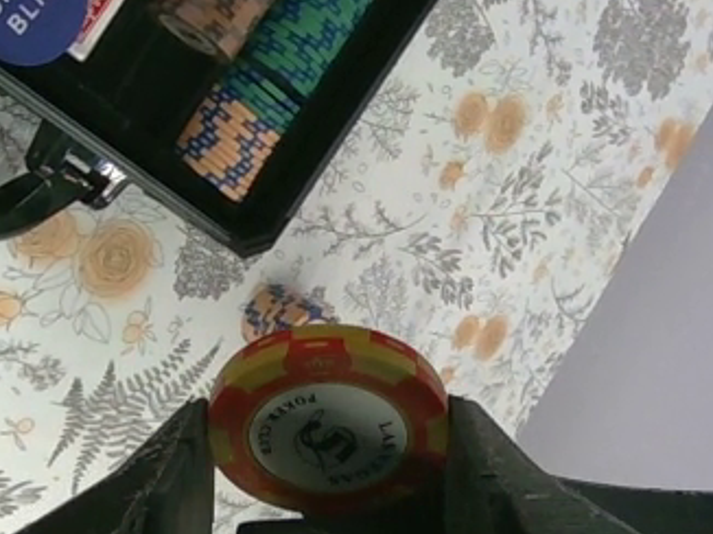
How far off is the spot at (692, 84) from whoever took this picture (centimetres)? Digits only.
74.7
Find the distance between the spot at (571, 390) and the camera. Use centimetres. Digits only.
82.8
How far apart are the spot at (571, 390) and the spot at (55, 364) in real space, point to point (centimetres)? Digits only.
55.9
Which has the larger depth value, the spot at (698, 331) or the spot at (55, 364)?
spot at (698, 331)
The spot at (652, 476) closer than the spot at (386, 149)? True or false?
False
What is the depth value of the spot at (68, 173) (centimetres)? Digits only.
32.0
